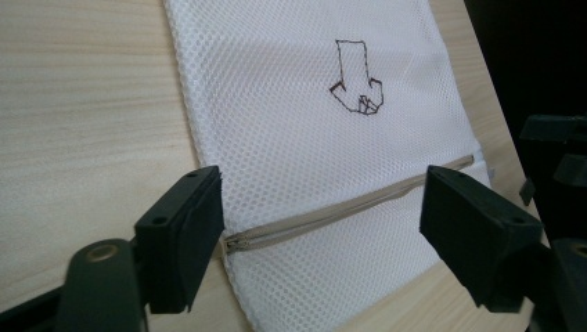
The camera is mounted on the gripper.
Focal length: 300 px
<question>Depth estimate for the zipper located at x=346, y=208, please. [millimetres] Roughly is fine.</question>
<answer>That's 209 mm.</answer>
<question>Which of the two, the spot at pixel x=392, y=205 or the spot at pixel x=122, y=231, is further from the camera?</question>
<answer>The spot at pixel x=392, y=205 is more distant.</answer>
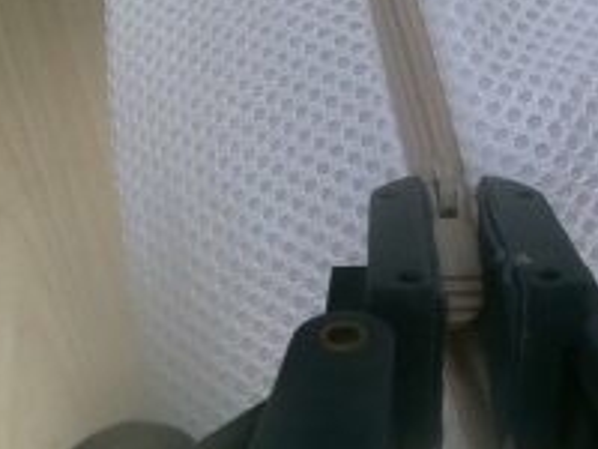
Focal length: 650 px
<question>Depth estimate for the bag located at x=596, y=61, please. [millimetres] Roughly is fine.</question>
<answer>That's 131 mm.</answer>
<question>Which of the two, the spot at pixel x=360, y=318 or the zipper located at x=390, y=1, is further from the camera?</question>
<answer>The zipper located at x=390, y=1 is more distant.</answer>
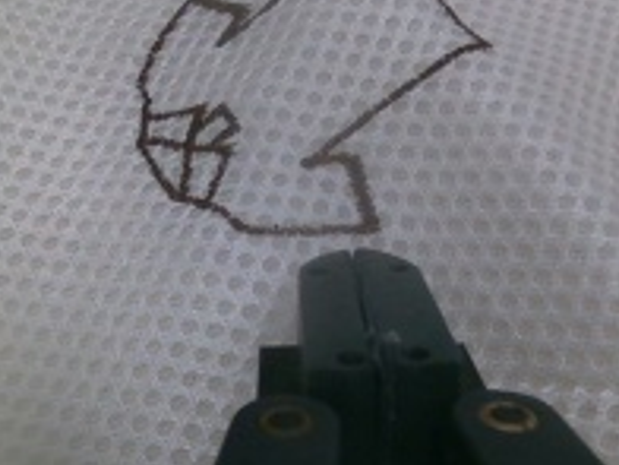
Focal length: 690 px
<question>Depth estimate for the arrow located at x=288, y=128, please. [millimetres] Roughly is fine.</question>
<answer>That's 121 mm.</answer>
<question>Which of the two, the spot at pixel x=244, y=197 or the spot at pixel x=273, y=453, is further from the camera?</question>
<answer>The spot at pixel x=244, y=197 is more distant.</answer>
